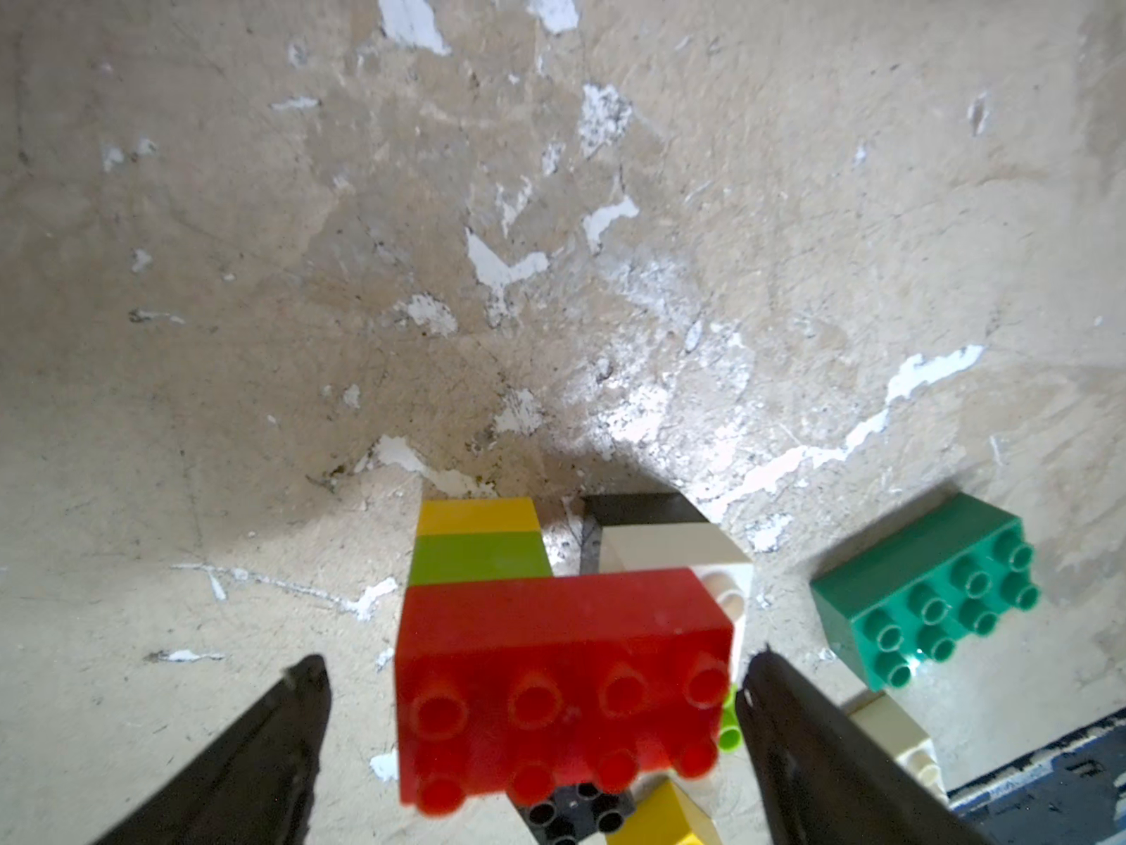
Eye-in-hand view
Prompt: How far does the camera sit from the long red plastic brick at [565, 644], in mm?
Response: 83 mm from the camera.

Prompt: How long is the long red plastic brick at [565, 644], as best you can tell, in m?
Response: It measures roughly 0.060 m.

